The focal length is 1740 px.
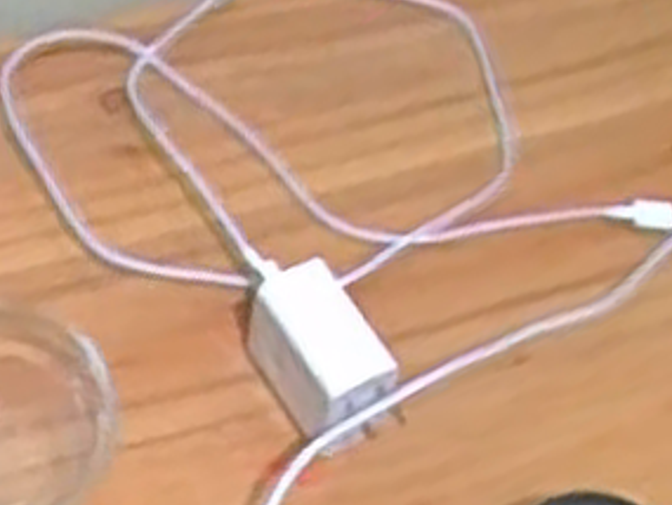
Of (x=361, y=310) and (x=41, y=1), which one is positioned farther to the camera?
(x=41, y=1)

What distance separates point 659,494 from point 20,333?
234 mm

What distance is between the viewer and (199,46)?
28.23 inches

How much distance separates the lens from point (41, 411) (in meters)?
0.611

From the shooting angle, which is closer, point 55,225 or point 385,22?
point 55,225

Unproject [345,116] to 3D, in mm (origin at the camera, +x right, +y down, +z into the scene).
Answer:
(4, -55, 709)

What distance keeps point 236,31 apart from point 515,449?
217 mm

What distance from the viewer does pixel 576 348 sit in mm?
648

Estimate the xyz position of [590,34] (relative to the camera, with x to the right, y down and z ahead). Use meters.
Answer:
(0.107, -0.092, 0.742)

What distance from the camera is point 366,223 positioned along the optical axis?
2.253ft

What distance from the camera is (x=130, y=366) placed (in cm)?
63.4

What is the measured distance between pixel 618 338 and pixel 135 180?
0.636ft

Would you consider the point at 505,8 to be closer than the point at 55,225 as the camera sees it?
No

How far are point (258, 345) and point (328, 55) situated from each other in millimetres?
144

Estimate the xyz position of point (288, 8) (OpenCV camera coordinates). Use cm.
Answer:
(-2.0, -10.2, 73.3)

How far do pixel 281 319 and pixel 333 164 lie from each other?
0.354 feet

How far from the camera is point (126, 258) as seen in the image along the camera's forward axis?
65.9 cm

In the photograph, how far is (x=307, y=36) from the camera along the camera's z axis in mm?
728

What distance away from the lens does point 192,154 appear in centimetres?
69.2

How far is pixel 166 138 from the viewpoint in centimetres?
68.7

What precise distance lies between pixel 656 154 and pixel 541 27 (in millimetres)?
79
